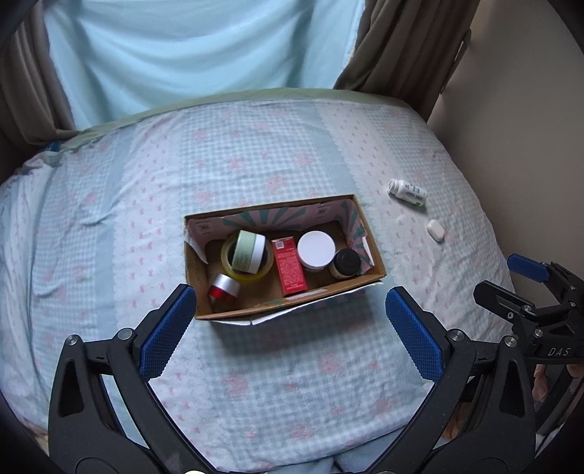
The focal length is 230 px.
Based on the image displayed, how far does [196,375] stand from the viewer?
0.307 meters

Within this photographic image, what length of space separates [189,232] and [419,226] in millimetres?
528

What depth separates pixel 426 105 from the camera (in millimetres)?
813

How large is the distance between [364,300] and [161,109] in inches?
31.33

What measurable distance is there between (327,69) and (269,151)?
64.3cm

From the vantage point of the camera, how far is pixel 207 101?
612 mm

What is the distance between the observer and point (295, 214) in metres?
0.408

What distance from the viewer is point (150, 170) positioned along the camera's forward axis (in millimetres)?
481

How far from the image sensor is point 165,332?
7.7cm

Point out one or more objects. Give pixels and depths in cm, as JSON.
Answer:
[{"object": "bed", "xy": [255, 163], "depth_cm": 52.6}]

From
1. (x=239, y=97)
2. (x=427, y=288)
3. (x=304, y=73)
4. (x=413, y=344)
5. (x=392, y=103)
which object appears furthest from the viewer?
(x=304, y=73)

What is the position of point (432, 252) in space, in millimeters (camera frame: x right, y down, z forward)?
(357, 75, 487)

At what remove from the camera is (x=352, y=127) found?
640 mm

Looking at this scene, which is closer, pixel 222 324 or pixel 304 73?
pixel 222 324

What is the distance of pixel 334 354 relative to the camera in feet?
1.181

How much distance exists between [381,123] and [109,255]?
0.876 m

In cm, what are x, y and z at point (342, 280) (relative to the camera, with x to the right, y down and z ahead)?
(9.9, 11.1, 42.1)

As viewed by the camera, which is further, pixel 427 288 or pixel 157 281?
pixel 427 288
